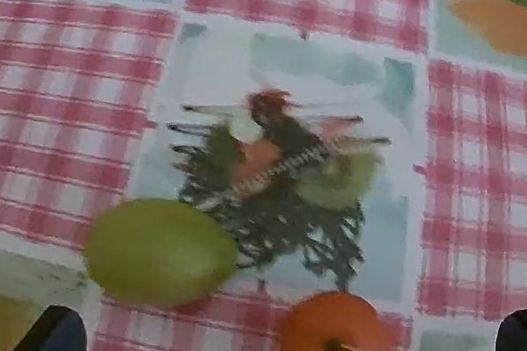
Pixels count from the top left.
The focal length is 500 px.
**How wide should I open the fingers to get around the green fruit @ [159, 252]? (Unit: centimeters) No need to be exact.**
4 centimeters.

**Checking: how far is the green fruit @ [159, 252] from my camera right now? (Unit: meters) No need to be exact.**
0.16 meters.

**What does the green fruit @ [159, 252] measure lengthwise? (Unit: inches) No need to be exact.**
2 inches.

